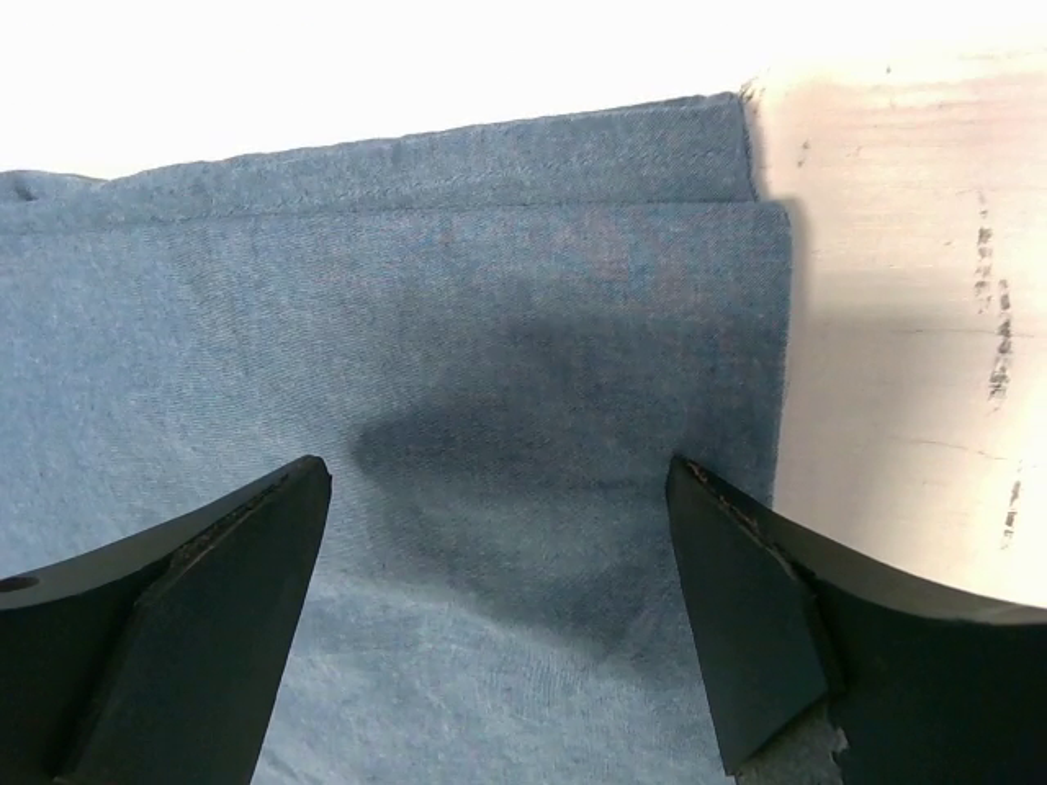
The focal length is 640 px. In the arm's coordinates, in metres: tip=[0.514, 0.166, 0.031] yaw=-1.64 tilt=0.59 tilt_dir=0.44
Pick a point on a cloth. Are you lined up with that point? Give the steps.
Cloth: pixel (493, 318)
Going straight down, the gripper lands at: (510, 456)
Gap right in the image ≈ -0.005 m
Gap up in the image ≈ 0.034 m
Image right, in the arm's axes = (cos(yaw), sin(yaw)) = (cos(-1.64), sin(-1.64)) = (-0.069, -0.998)
Image up, in the arm's axes = (-sin(yaw), cos(yaw)) = (0.998, -0.069)
Move = gap right × image right + gap up × image up = -0.005 × (-0.069, -0.998) + 0.034 × (0.998, -0.069) = (0.034, 0.003) m
Goal = tip + move = (0.514, 0.166) + (0.034, 0.003) = (0.548, 0.169) m
Length of the move = √(0.034² + 0.003²) = 0.034 m
Lined up (within 0.02 m)? 0.034 ≥ 0.02, so no
